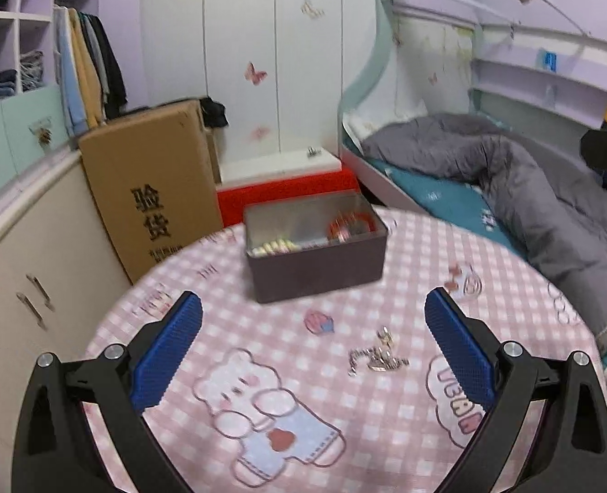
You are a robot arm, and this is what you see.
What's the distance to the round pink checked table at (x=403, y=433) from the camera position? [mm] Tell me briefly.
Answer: The depth of the round pink checked table at (x=403, y=433) is 175mm.
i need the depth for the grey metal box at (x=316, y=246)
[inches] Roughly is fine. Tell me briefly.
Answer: In camera coordinates, the grey metal box at (x=316, y=246) has a depth of 10in.
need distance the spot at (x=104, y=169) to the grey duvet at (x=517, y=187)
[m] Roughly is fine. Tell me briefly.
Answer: The straight-line distance between the spot at (x=104, y=169) and the grey duvet at (x=517, y=187) is 1.41m.
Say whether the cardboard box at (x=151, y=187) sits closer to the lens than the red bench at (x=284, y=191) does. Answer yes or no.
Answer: Yes.
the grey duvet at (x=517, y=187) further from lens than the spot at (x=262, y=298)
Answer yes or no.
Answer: Yes.
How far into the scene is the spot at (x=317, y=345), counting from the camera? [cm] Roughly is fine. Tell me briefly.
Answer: The distance between the lens and the spot at (x=317, y=345) is 25cm.
